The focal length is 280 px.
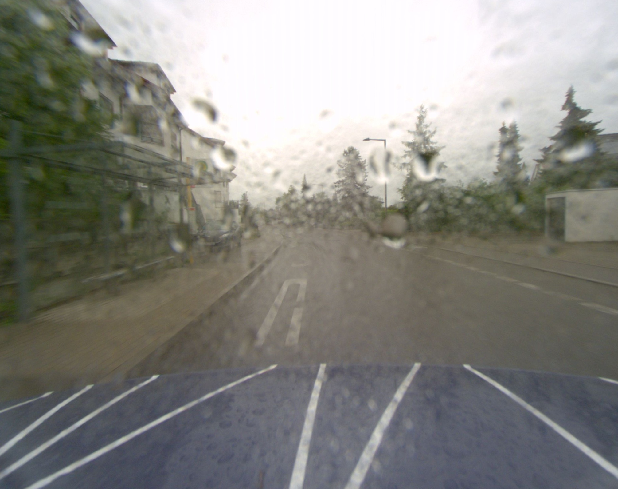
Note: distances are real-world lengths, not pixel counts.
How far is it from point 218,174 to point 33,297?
3454 centimetres

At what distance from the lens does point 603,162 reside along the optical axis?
21.9 metres

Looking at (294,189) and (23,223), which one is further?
(294,189)

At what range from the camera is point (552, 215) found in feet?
49.5

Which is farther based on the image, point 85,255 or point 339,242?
point 339,242

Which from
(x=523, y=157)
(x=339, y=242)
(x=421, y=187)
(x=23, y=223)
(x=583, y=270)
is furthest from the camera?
(x=523, y=157)

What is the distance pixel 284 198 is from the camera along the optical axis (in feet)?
260

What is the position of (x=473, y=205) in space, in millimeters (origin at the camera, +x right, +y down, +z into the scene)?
(12347, -2924, 20058)

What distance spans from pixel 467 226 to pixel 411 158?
6.90 m

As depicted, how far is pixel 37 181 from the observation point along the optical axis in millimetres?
5244

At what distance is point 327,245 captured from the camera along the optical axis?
1829 cm

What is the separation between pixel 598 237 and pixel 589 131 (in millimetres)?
17548

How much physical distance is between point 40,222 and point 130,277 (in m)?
1.70

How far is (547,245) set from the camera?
1316 cm

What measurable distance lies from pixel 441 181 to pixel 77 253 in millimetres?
21754

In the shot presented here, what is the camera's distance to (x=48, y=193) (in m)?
5.37

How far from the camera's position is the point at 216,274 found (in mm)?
8217

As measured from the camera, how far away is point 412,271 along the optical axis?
27.1ft

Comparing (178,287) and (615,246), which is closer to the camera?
(178,287)

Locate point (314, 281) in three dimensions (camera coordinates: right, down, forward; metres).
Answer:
(0.18, 0.97, 7.59)

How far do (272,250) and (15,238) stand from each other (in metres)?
10.6

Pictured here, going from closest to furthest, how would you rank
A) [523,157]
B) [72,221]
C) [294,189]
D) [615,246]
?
[72,221], [615,246], [523,157], [294,189]

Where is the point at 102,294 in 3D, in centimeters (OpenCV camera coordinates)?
(-411, 98, 595)
